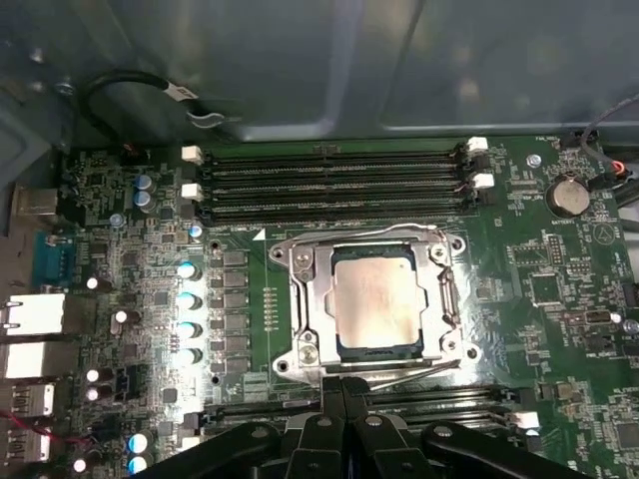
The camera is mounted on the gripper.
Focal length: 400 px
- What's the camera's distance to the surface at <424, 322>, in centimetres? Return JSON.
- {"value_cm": 19}
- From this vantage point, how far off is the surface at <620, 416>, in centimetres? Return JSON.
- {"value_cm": 19}
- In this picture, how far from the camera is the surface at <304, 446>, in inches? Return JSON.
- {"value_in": 4}
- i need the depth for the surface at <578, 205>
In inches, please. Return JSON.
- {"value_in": 8}
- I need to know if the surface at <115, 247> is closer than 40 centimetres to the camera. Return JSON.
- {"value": true}
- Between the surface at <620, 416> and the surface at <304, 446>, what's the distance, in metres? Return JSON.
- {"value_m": 0.18}
